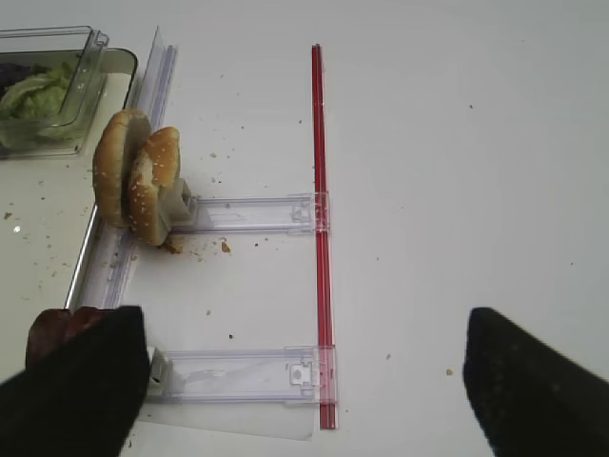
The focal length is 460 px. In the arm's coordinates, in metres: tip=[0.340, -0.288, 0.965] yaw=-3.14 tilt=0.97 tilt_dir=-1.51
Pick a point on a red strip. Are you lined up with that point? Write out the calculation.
Red strip: pixel (324, 309)
Spot straight below the gripper: (330, 453)
Offset right in the image ≈ -0.003 m
Offset up in the image ≈ 0.096 m
Image right, in the arm's axes = (cos(yaw), sin(yaw)) = (cos(-3.14), sin(-3.14)) = (-1.000, -0.002)
Image up, in the arm's axes = (-sin(yaw), cos(yaw)) = (0.002, -1.000)
Move = offset right · image right + offset up · image up = -0.003 · (-1.000, -0.002) + 0.096 · (0.002, -1.000) = (0.003, -0.096) m
Target = tip + move = (0.340, -0.288) + (0.003, -0.096) = (0.343, -0.384) m
Length of the move = √(0.003² + (-0.096)²) = 0.096 m
Lined up (within 0.02 m)? 0.096 ≥ 0.02, so no
